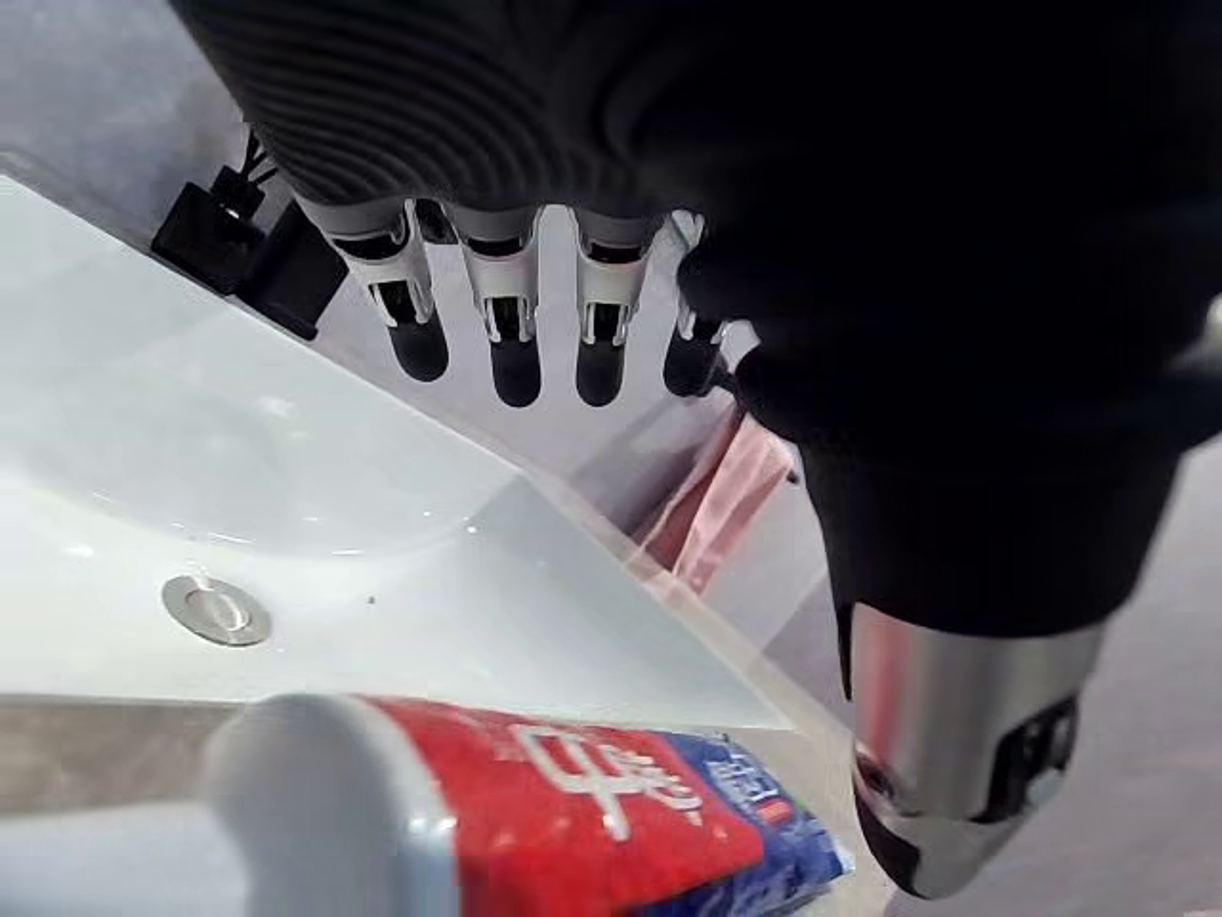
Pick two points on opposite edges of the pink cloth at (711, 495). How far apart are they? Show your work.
Physical span ≈ 12.2 cm
Edges: (687, 477), (749, 525)
Span in pixels = √((749 − 687)² + (525 − 477)²) = 78 px
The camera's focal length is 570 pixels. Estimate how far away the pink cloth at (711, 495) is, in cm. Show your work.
Depth = focal length × physical span ÷ span in pixels = 570 × 12.2 ÷ 78 = 89.2 cm
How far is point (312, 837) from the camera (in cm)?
7.7
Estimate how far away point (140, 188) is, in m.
0.344
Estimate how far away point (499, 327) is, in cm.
17.3
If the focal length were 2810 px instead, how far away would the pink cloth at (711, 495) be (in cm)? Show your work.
Depth = focal length × physical span ÷ span in pixels = 2810 × 12.2 ÷ 78 = 439.5 cm
